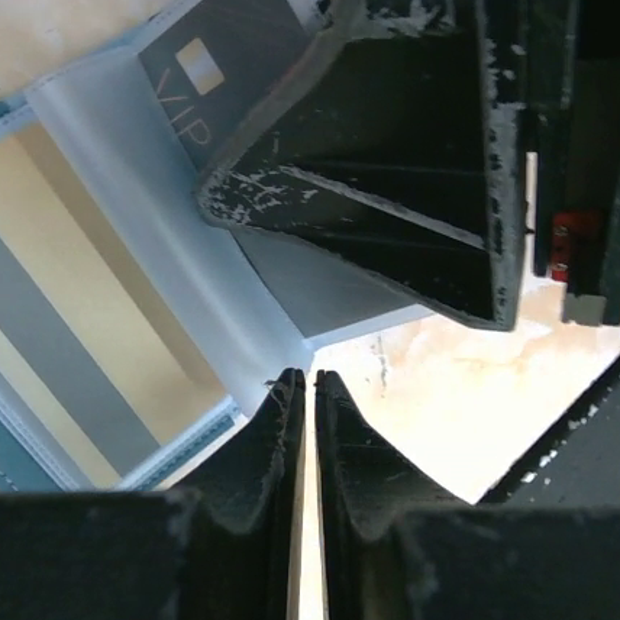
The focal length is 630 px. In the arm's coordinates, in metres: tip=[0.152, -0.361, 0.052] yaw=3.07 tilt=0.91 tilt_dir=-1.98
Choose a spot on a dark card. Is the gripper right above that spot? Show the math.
Dark card: pixel (216, 60)
Going straight down, the gripper lands at: (275, 374)
Gap right in the image ≈ -0.021 m
Gap up in the image ≈ 0.075 m
Image right, in the arm's axes = (cos(yaw), sin(yaw)) = (cos(3.07), sin(3.07)) = (-0.997, 0.072)
Image up, in the arm's axes = (-sin(yaw), cos(yaw)) = (-0.072, -0.997)
Move = gap right × image right + gap up × image up = -0.021 × (-0.997, 0.072) + 0.075 × (-0.072, -0.997) = (0.016, -0.076) m
Target = tip + move = (0.152, -0.361) + (0.016, -0.076) = (0.168, -0.437) m
Length of the move = √(0.016² + (-0.076)²) = 0.078 m
Lined up (within 0.02 m)? 0.078 ≥ 0.02, so no
